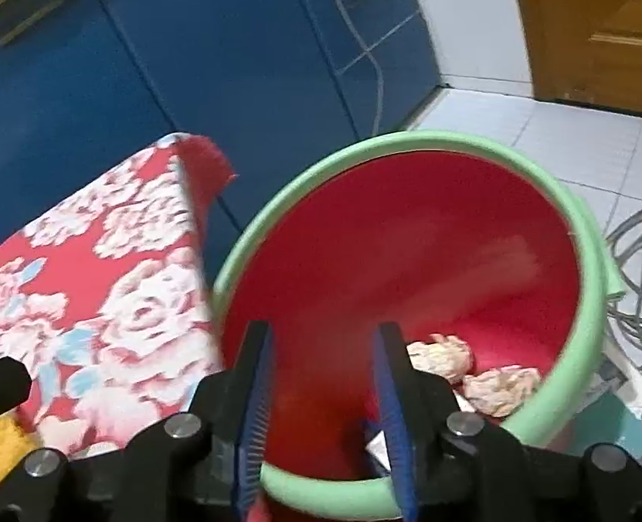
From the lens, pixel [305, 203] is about 349 millimetres away.
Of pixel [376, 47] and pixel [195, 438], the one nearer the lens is pixel [195, 438].
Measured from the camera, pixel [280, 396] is 367 millimetres away.
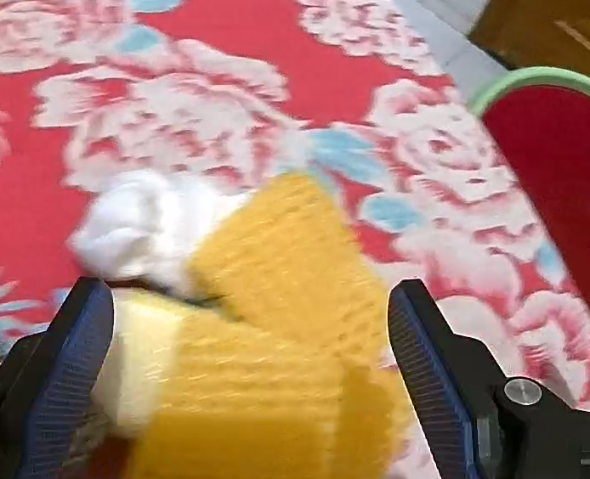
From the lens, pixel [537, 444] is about 70 millimetres away.
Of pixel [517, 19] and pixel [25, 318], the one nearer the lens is pixel [25, 318].
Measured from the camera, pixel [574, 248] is 498 millimetres away.
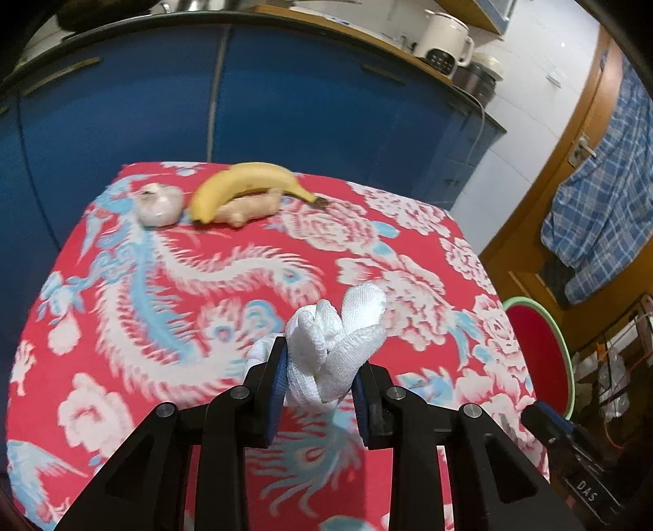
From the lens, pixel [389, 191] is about 833 millimetres away.
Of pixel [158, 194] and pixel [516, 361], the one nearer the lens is pixel [158, 194].
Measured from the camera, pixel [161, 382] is 137 millimetres away.
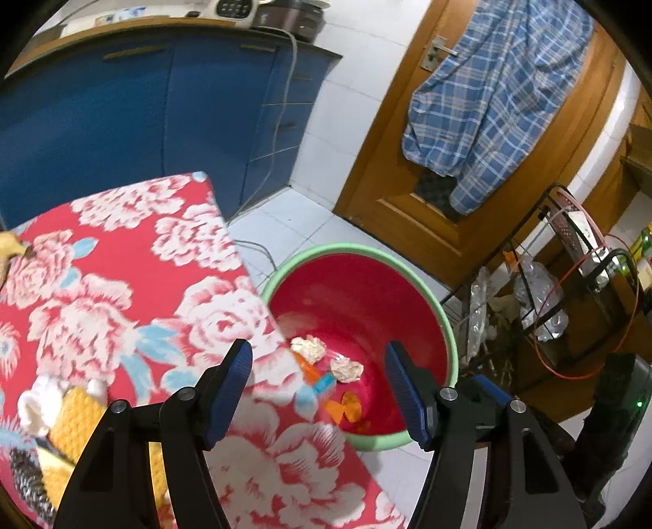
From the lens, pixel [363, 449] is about 180 millimetres away.
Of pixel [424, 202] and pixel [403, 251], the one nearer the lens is pixel [424, 202].
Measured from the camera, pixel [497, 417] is 62 millimetres away.
